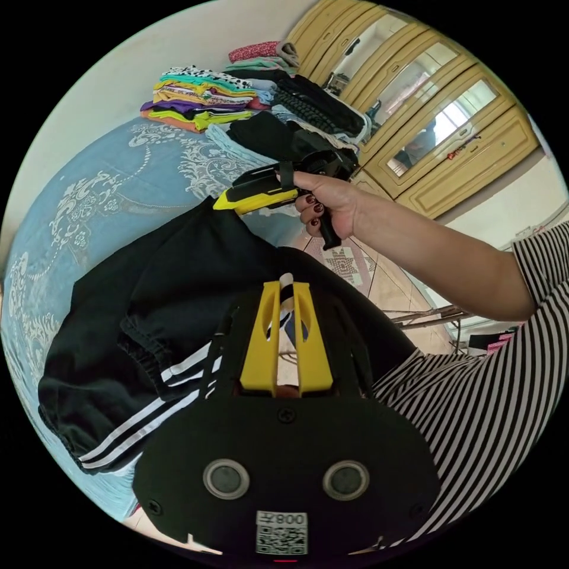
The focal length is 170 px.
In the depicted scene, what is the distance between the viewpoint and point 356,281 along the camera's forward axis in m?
1.44

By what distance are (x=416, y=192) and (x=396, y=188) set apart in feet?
0.69

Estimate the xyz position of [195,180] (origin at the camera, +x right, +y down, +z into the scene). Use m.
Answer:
(-0.288, -0.348, 0.417)

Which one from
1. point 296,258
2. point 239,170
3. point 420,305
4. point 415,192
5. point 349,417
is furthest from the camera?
point 420,305

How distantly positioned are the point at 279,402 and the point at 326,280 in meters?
0.33

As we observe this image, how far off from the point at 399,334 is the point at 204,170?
0.74m

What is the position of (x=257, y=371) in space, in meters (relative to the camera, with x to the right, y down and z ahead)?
(-0.012, 0.035, 0.067)

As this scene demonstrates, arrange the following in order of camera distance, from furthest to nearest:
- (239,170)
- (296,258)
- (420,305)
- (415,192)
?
(420,305) → (415,192) → (239,170) → (296,258)

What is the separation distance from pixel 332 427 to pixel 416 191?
1941 millimetres

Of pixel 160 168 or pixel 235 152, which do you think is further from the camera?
pixel 235 152

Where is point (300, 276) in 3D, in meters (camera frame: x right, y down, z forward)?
(0.033, -0.030, 0.371)

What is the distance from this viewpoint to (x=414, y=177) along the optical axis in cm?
106.2

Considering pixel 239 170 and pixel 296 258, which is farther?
pixel 239 170

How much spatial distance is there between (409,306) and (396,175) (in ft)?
4.96

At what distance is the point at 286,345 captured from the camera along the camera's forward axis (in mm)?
1005

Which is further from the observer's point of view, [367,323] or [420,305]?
[420,305]

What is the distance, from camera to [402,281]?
1844 millimetres

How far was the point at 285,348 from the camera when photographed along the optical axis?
39.55 inches

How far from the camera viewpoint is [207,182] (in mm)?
431

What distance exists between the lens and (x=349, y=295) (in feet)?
1.13

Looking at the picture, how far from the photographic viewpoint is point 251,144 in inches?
17.95

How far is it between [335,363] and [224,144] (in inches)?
30.58

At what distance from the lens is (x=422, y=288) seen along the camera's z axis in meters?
1.89
